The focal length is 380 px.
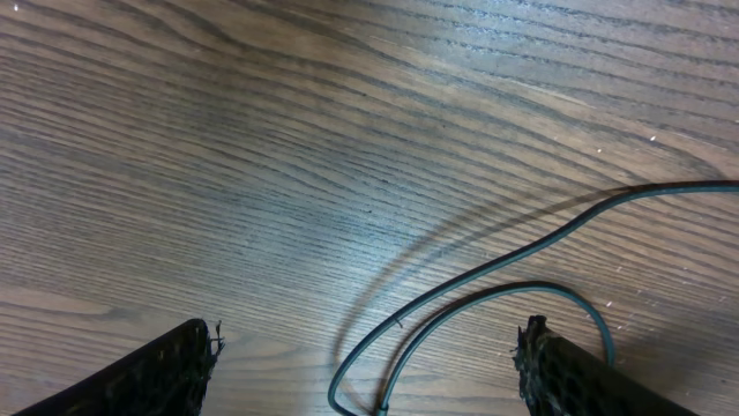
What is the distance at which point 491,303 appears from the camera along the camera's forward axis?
18.8 centimetres

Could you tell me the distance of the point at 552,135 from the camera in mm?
143

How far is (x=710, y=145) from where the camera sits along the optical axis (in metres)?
0.143

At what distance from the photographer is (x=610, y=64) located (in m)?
0.129

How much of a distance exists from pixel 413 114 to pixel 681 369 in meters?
0.215

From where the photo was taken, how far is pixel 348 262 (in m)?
0.178

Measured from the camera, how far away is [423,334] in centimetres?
20.0

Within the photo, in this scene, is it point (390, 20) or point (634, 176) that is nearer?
point (390, 20)

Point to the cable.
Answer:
[475, 273]

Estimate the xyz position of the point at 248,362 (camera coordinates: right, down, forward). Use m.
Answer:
(-0.071, 0.090, 0.218)

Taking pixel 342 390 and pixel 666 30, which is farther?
pixel 342 390

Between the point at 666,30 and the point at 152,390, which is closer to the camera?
the point at 152,390

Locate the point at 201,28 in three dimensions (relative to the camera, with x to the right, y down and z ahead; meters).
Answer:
(-0.058, -0.062, 0.127)

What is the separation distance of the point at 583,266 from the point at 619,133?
0.213 feet

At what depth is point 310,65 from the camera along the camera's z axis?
0.435 feet

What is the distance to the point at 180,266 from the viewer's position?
18.2 cm

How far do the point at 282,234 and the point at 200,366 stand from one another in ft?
0.277

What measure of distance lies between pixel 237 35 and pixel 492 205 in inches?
4.64
